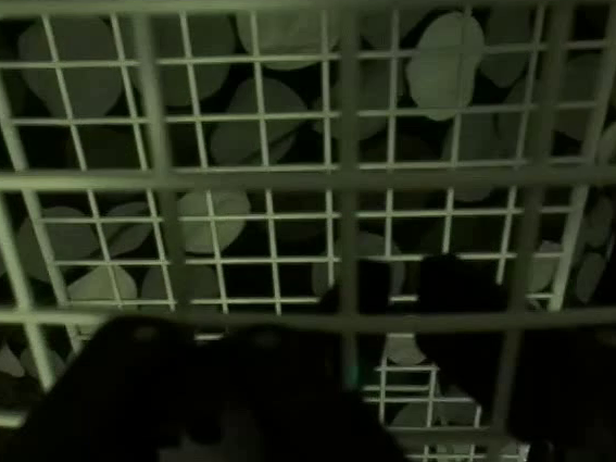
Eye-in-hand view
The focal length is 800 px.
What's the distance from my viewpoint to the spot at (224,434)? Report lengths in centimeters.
12.0 cm.
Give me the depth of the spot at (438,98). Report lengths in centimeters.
66.8 cm.
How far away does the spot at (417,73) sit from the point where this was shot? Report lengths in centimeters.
65.8 cm.
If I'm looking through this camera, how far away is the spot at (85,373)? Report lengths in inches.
4.4 in.
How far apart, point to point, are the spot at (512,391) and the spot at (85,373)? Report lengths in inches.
3.1 in.
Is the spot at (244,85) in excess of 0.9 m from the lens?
No.
